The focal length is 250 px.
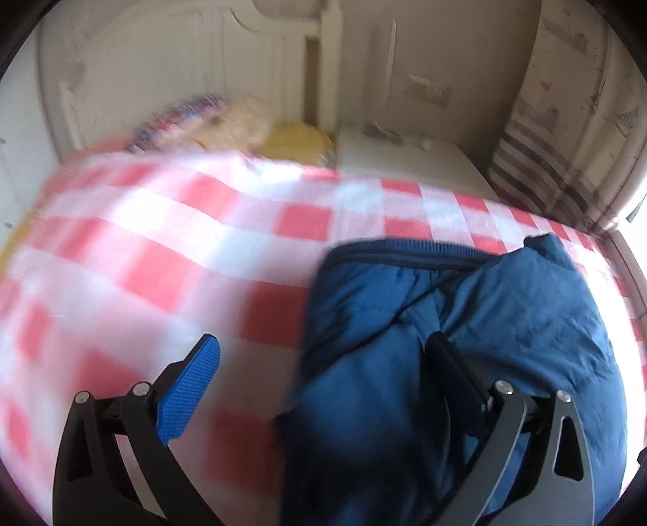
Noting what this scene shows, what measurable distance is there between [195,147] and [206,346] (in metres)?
0.659

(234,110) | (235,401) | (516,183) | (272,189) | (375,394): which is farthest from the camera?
(234,110)

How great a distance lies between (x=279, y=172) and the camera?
1.008ft

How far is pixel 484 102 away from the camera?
0.704 meters

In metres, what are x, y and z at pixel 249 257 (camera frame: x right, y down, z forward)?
(-0.068, -0.008, 0.226)

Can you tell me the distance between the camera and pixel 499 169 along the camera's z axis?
2.153 ft

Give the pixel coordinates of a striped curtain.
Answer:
(566, 134)

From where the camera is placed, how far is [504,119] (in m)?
0.726

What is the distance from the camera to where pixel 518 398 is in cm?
5.2

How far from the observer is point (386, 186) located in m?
0.307

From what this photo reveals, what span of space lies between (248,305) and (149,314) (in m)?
0.088

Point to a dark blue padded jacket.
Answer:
(465, 332)

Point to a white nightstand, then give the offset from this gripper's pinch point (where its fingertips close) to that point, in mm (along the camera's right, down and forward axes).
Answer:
[404,162], offset (256, -357, 565)

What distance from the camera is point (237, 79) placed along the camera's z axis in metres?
0.719

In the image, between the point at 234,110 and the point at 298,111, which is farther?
the point at 298,111

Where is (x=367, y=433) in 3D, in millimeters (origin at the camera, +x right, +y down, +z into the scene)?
(18, 65, 81)

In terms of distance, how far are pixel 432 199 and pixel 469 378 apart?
0.910 ft

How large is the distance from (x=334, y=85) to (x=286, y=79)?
0.592 feet

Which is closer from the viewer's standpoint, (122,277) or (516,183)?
(122,277)

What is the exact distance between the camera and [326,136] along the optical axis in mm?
830
